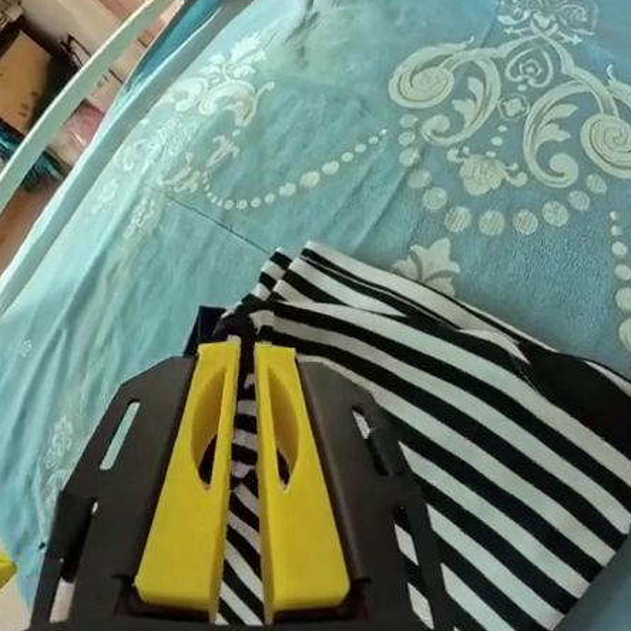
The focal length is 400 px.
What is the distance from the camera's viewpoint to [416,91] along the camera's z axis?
391 millimetres

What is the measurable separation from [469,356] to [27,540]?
1.692 ft

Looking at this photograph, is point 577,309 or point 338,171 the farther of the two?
point 338,171

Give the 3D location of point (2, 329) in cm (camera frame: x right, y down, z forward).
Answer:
(-54.2, 1.3, 55.4)

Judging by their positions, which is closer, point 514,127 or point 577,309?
point 577,309

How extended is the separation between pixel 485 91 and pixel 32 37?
2.52m

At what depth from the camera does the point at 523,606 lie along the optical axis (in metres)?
0.18

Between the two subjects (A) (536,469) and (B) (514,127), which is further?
(B) (514,127)

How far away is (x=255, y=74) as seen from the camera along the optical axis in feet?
1.74

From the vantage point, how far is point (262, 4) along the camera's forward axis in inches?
24.80

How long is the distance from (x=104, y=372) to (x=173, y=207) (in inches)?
8.80

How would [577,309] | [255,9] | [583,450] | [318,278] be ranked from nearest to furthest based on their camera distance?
[583,450]
[577,309]
[318,278]
[255,9]

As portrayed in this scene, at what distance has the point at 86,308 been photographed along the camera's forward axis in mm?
469

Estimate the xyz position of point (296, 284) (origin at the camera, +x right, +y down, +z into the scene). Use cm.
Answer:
(-1.5, -2.6, 32.5)

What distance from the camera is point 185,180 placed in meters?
0.49

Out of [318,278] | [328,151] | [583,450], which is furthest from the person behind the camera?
[328,151]

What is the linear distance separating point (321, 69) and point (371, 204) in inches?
9.85

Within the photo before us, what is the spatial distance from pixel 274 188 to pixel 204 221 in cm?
9.1

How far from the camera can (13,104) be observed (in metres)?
1.60

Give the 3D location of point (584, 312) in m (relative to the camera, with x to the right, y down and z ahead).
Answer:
(0.189, -0.006, 0.250)

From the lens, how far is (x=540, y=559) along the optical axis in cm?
19.2

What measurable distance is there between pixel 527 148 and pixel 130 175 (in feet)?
1.75

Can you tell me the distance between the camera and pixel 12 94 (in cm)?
157.0
